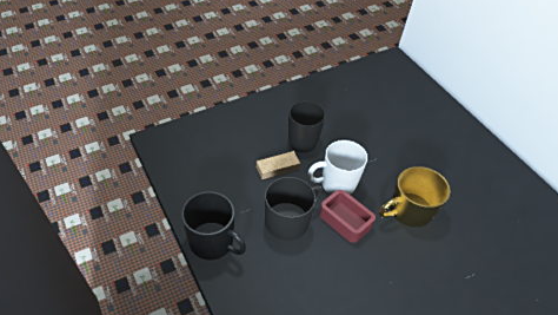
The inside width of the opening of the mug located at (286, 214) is 89 mm.
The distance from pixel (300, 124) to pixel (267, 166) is 110 mm.
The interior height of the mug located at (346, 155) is 80 mm.
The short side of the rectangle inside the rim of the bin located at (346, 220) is 47 mm.
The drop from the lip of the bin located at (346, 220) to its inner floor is 27 mm.
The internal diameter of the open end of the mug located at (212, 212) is 87 mm.
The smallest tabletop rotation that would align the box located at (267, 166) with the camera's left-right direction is 22°.
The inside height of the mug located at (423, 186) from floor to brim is 74 mm.
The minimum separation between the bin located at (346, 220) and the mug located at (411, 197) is 9 mm.
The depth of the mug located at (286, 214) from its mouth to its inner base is 80 mm.
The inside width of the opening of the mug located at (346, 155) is 77 mm.
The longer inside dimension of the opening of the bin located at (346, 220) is 80 mm.
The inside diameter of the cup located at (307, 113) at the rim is 72 mm.
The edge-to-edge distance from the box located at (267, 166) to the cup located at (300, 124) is 17 mm.
